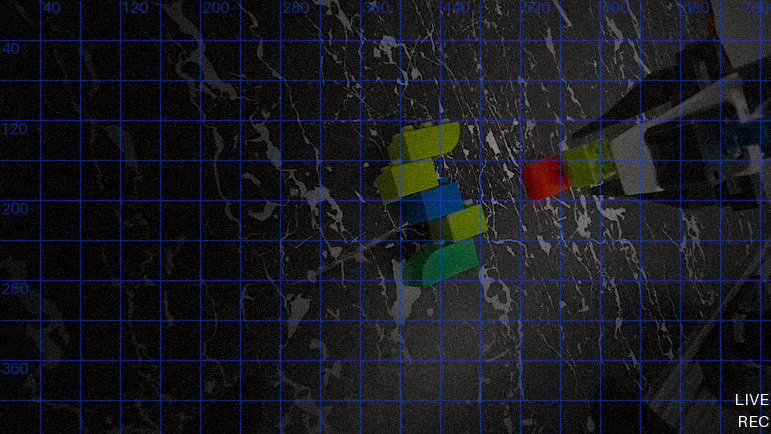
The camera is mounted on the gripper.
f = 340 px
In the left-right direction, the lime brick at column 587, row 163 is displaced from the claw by 0.126 m to the right.
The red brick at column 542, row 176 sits 0.242 m from the gripper's fingertips.
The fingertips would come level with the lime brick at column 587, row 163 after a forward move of 0.197 m.
